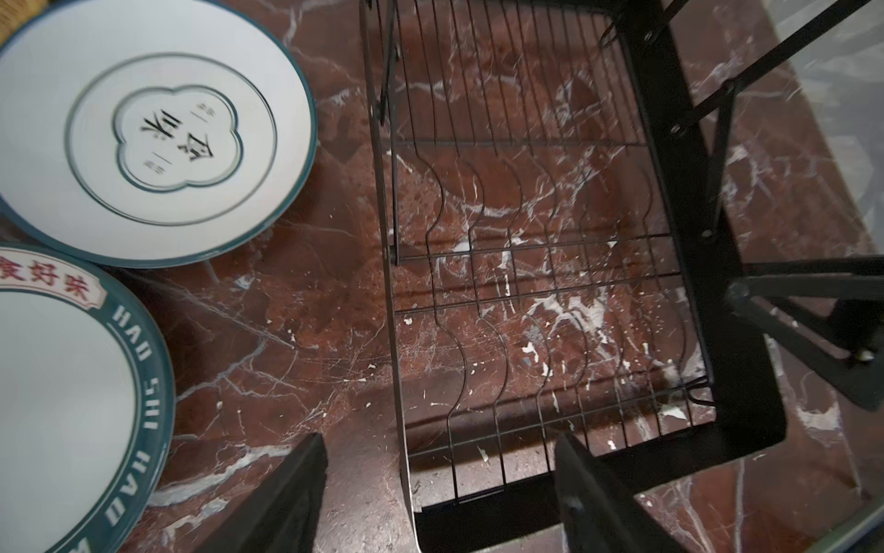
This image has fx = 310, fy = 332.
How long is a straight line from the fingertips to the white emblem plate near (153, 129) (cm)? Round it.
roughly 30 cm

